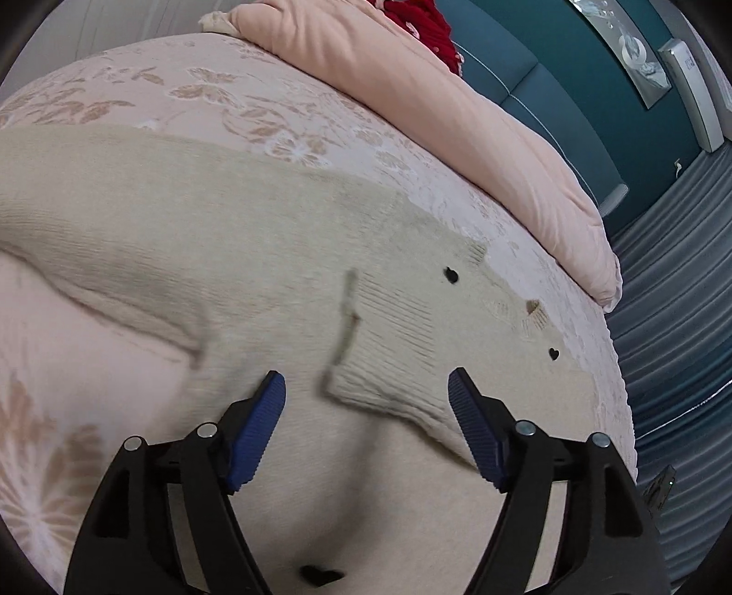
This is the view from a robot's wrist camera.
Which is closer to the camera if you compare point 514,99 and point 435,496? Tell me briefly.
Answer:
The nearer one is point 435,496.
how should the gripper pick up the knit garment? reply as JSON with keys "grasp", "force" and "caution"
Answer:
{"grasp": "pinch a fold of the fabric between the fingertips", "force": "light", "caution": "lift slowly so the knit doesn't snag or stretch, and don't grab the bedding underneath"}
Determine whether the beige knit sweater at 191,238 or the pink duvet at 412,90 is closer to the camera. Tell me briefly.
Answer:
The closer one is the beige knit sweater.
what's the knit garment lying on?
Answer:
It's lying on a bed with a floral-patterned cover.
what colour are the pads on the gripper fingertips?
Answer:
The fingertip pads are dark blue.
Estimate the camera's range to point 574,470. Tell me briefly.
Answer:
It's about 2.2 inches away.
